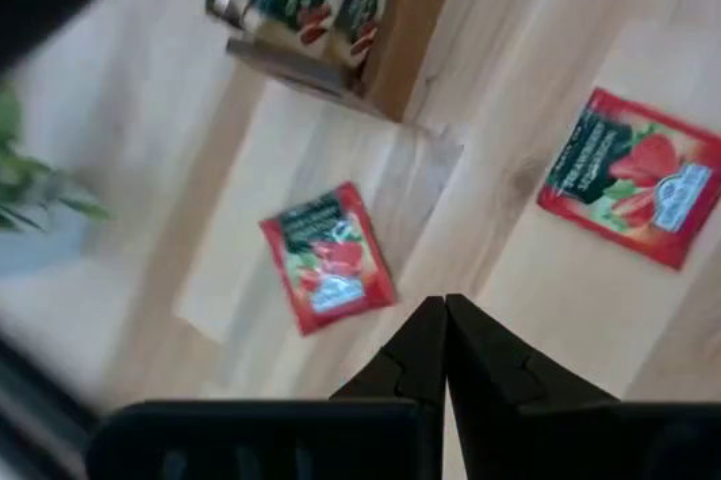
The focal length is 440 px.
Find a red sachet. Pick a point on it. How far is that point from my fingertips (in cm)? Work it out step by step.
Where the fingertips would meet: at (447, 317), depth ≈ 11.0 cm
Red sachet: at (643, 171), depth ≈ 20.9 cm
Forward = object depth - fingertip depth = 20.9 - 11.0 = 9.9 cm
Right of the fingertips ≈ 10.3 cm
Down from the fingertips ≈ -5.2 cm
Straight-line distance = sqrt(forward^2 + right^2 + down^2) = sqrt(9.9^2 + 10.3^2 + (-5.2)^2) = 15.2 cm
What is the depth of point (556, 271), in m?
0.226
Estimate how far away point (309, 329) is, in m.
0.264
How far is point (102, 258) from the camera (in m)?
0.318
